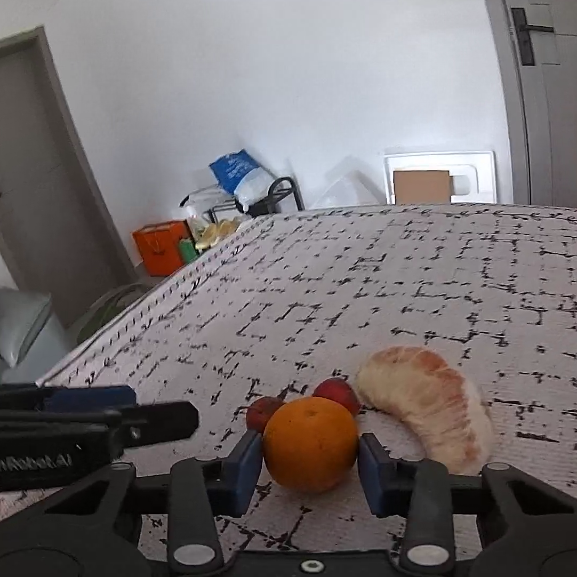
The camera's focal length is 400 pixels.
Question: When the peeled pomelo segment is dragged toward the photo's centre, which side of it trails, right or left?
Answer: right

Question: Which way do you tap the peeled pomelo segment, right or left in this view, to close the gap between it and the orange located at (x=309, y=443)?
Answer: left

